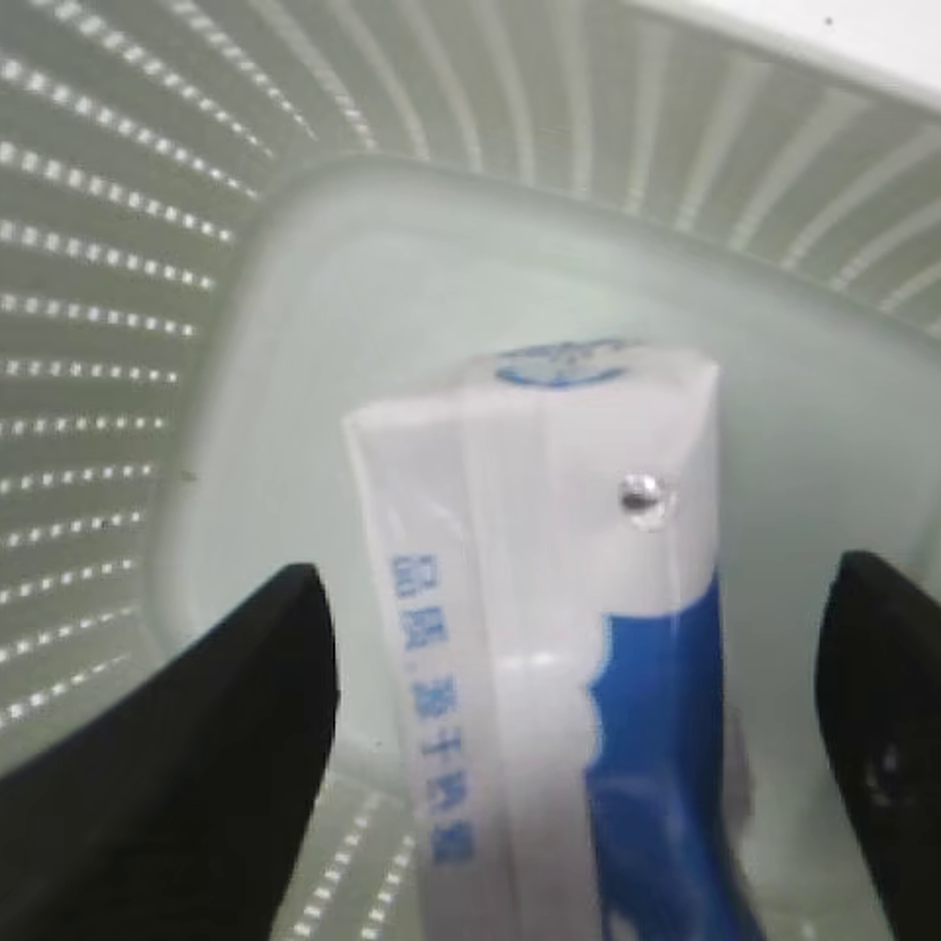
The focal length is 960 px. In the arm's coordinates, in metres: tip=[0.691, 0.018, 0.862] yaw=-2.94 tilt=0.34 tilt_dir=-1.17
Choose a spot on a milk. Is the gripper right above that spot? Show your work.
Milk: pixel (549, 591)
Spot straight below the gripper: (581, 636)
Error right in the image ≈ -0.001 m
Error up in the image ≈ 0.014 m
Image right, in the arm's axes = (cos(yaw), sin(yaw)) = (cos(-2.94), sin(-2.94)) = (-0.980, -0.200)
Image up, in the arm's axes = (-sin(yaw), cos(yaw)) = (0.200, -0.980)
Move = error right · image right + error up · image up = -0.001 · (-0.980, -0.200) + 0.014 · (0.200, -0.980) = (0.004, -0.014) m
Goal = tip + move = (0.691, 0.018) + (0.004, -0.014) = (0.695, 0.004) m
Length of the move = √(0.004² + (-0.014)²) = 0.015 m
Lined up (within 0.02 m)? 0.015 < 0.02, so yes
